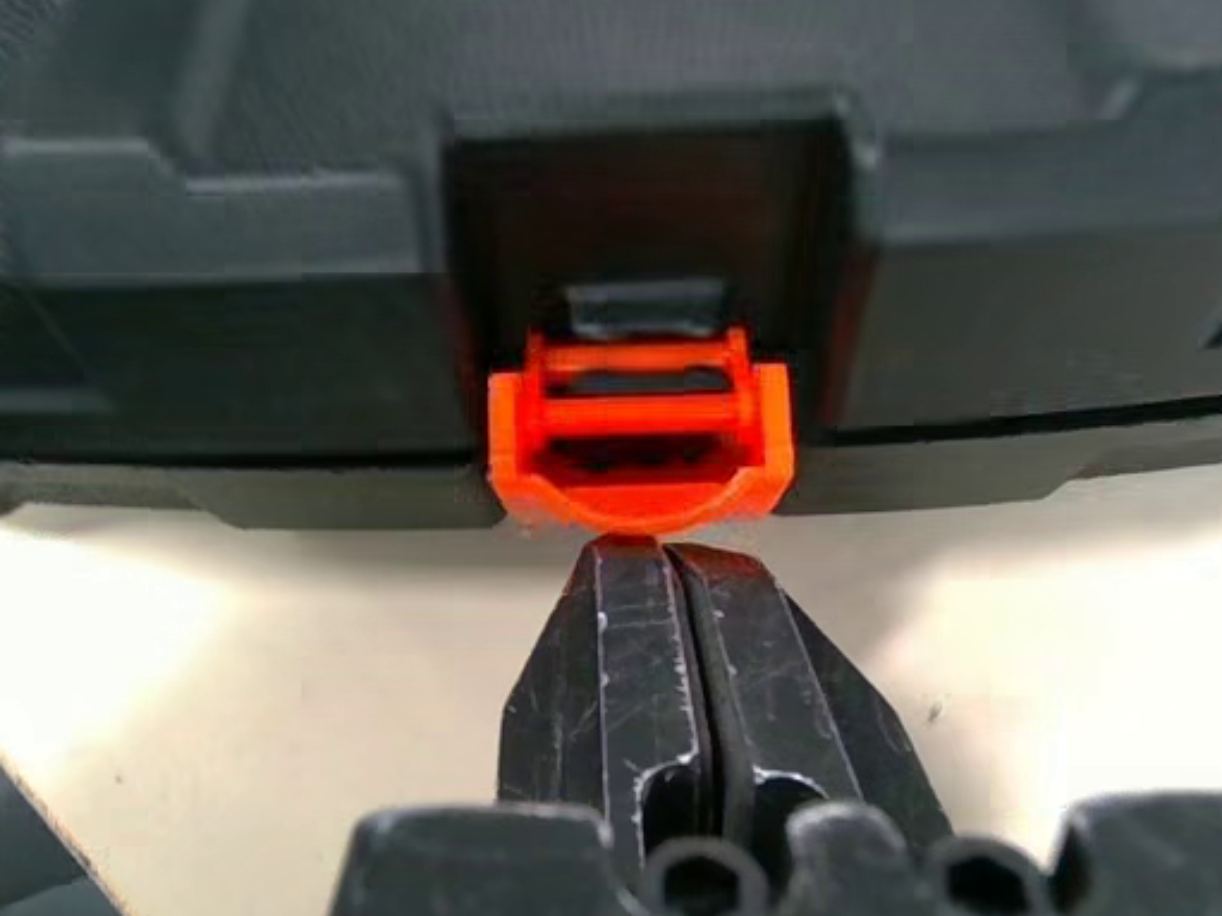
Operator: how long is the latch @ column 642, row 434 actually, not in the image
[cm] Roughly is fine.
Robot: 3 centimeters.
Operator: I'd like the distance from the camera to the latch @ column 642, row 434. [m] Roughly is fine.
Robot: 0.09 meters.
